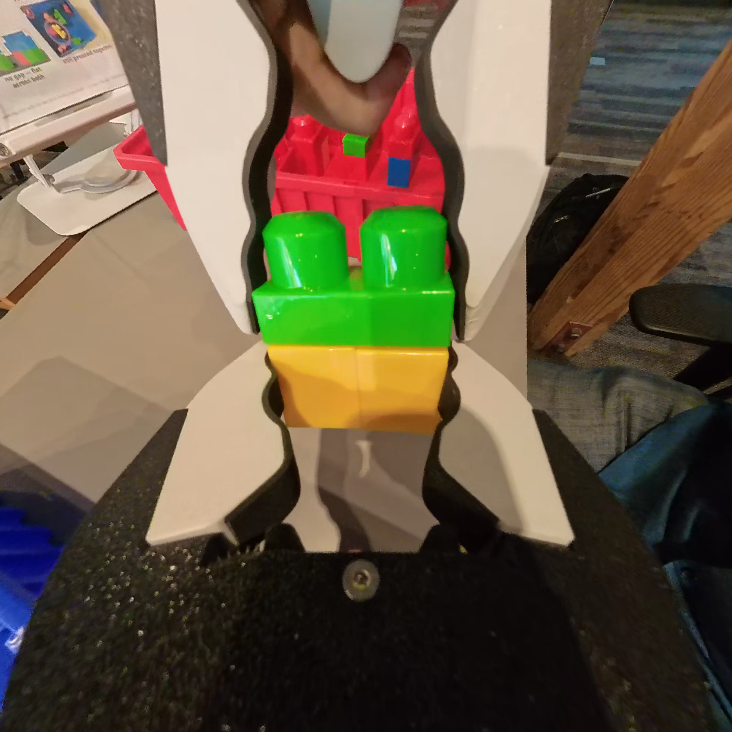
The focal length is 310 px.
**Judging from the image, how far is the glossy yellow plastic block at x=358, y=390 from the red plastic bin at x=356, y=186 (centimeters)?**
about 25.4 cm

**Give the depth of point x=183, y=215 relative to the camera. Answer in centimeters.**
about 9.0 cm

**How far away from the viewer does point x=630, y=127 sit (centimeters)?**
about 205.1 cm

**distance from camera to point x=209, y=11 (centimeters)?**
about 6.8 cm

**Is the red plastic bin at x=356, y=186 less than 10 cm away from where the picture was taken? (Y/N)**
N

